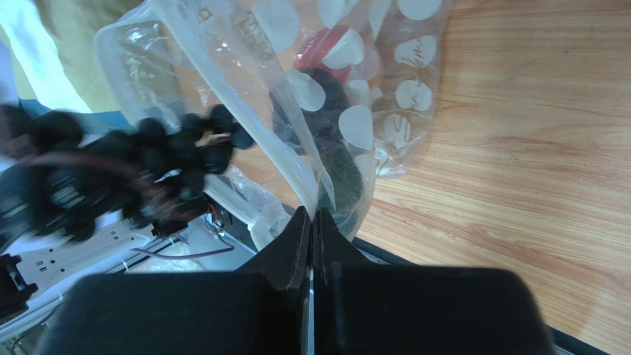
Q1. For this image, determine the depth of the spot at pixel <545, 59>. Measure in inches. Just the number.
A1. 8.1

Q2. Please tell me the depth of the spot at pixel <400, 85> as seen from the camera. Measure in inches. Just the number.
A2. 10.0

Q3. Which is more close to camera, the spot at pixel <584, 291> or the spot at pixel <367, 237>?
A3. spot at pixel <584, 291>

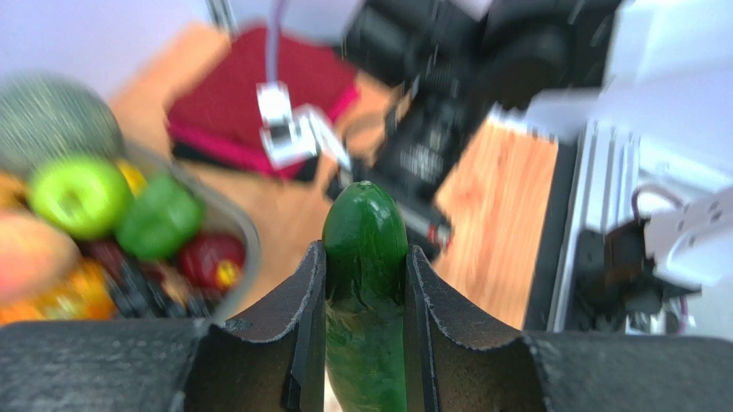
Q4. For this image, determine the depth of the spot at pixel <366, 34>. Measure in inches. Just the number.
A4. 9.1

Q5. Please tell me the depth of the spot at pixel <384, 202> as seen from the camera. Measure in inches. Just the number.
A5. 5.0

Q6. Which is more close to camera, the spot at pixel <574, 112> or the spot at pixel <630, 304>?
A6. spot at pixel <630, 304>

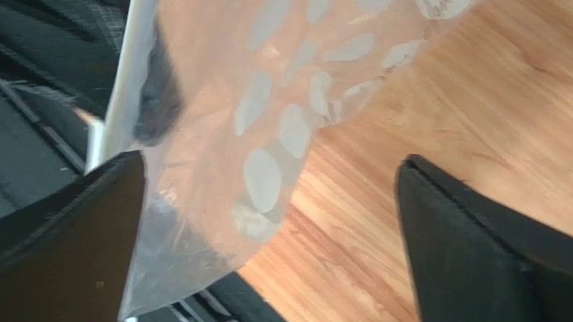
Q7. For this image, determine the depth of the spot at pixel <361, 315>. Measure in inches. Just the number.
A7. 15.6

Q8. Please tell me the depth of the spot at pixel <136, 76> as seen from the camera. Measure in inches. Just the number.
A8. 5.1

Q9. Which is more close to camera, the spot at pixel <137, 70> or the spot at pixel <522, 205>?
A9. spot at pixel <137, 70>

